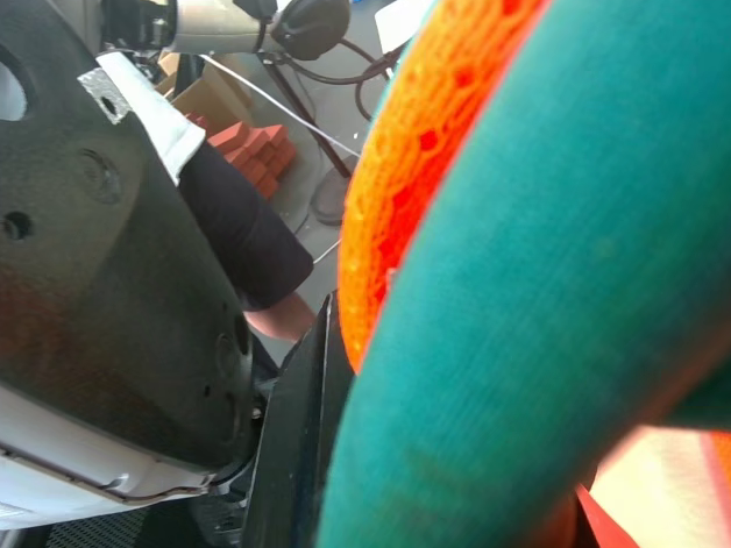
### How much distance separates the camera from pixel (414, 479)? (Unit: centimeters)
About 5.3cm from the camera.

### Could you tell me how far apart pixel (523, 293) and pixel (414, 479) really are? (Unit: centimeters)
Somewhere around 2.5cm.

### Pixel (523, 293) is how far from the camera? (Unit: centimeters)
Depth: 4.6cm.

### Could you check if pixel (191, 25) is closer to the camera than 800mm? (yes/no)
Yes

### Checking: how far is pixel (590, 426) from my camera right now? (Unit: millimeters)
50mm.

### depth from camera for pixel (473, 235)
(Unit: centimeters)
Depth: 4.8cm.

